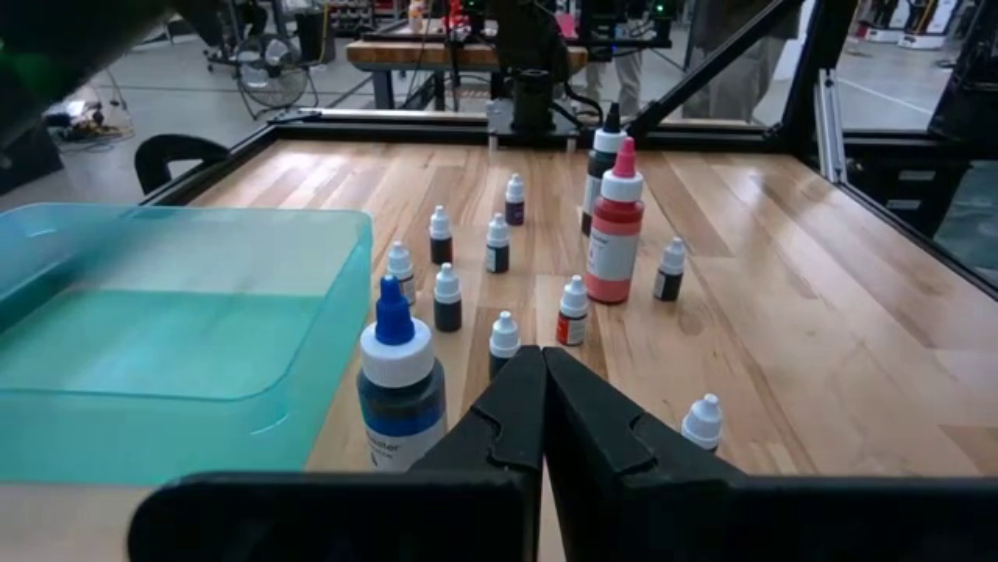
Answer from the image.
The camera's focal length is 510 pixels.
Q: Which fits the blank to make this false, closer to or farther from: 'the white cap located at (702, 422) is ___ the camera than the red-topped bottle located at (618, 209)'?
A: farther from
Q: If the white cap located at (702, 422) were packed so it is in the same image column as the blue-capped bottle located at (399, 381), would that mean pushing it left?
A: yes
Q: Which arrow key, right or left, moves a cursor on this image from the white cap located at (702, 422) toward the blue-capped bottle located at (399, 381)?
A: left
Q: If objects in the photo were listed from top to bottom, which of the white cap located at (702, 422) or the red-topped bottle located at (618, 209) would come later?
A: the white cap
Q: Comparing closeness to the camera, which of these claims is accurate: the blue-capped bottle located at (399, 381) is nearer or the red-topped bottle located at (618, 209) is nearer?
A: the blue-capped bottle is nearer
